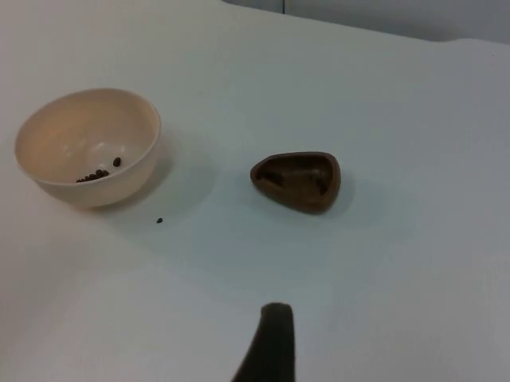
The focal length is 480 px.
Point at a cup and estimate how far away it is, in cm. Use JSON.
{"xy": [296, 180], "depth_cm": 52.3}
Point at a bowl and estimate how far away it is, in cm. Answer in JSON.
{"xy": [88, 143], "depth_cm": 55.9}
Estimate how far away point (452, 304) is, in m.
0.43
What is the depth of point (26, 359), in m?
0.41
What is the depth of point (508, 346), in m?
0.40
